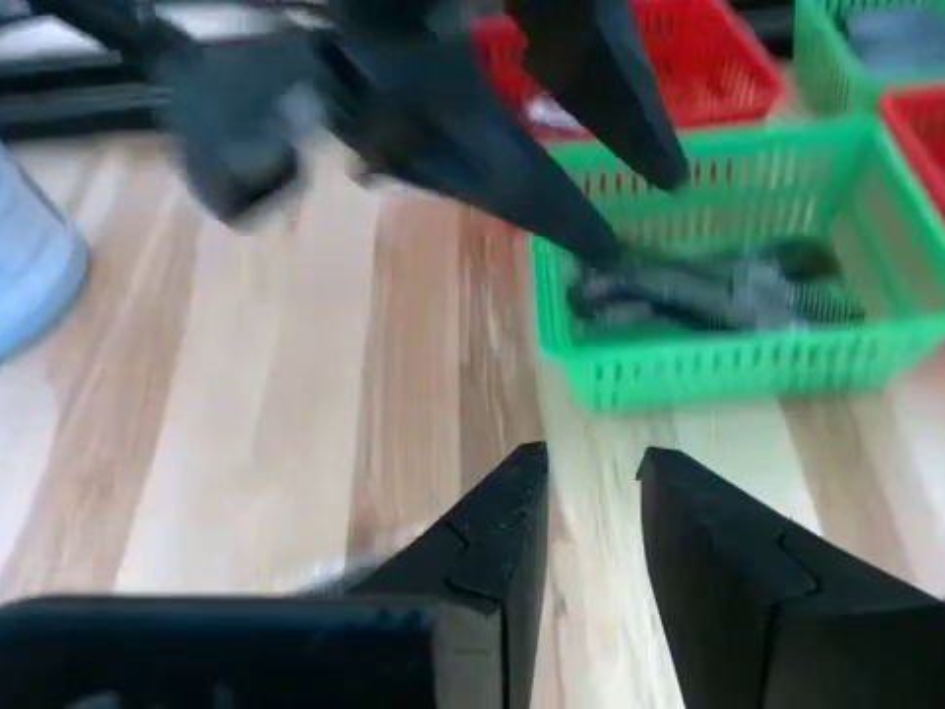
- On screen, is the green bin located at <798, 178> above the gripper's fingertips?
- Yes.
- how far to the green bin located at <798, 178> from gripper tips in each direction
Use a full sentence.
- Reaching the green bin located at <798, 178> means the fingers travel 108 millimetres right, 30 millimetres up and 203 millimetres forward.
